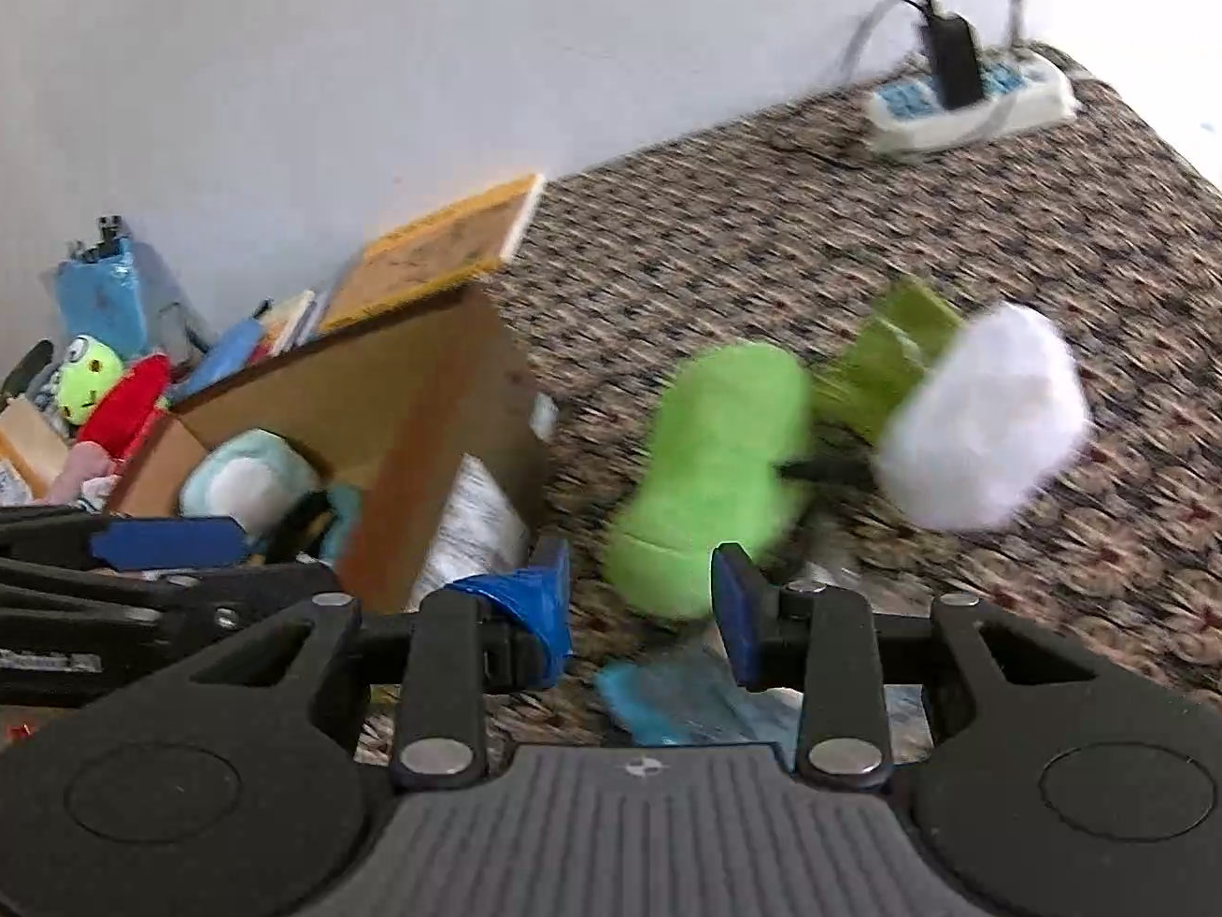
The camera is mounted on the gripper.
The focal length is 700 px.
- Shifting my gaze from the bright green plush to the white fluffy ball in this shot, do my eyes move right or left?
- right
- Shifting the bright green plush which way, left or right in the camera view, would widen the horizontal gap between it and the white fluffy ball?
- left
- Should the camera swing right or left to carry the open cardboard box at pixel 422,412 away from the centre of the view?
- right
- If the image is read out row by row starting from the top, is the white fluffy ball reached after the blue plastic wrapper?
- no
